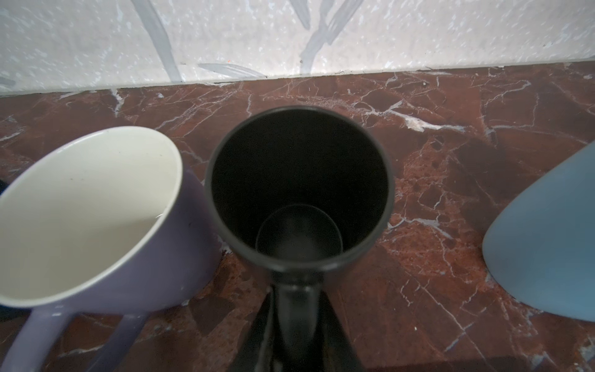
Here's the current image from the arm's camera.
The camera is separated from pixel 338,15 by 0.279 m.
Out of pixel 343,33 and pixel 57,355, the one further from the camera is pixel 343,33.
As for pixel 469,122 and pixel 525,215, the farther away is pixel 469,122.
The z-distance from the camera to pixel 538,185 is 0.124 m.
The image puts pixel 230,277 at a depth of 0.160 m.
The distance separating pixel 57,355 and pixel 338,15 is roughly 0.410 m.
